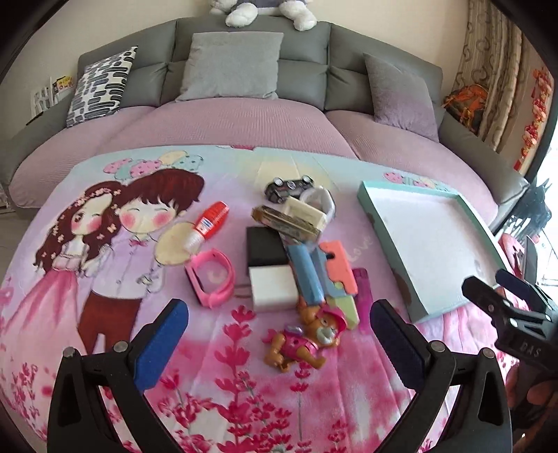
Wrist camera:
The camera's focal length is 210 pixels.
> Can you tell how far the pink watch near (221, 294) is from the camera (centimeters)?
~19.5 cm
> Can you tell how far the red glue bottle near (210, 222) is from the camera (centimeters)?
~24.8 cm
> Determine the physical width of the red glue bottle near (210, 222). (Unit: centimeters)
~2.7 cm
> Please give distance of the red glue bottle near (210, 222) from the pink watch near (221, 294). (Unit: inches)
~3.7 in
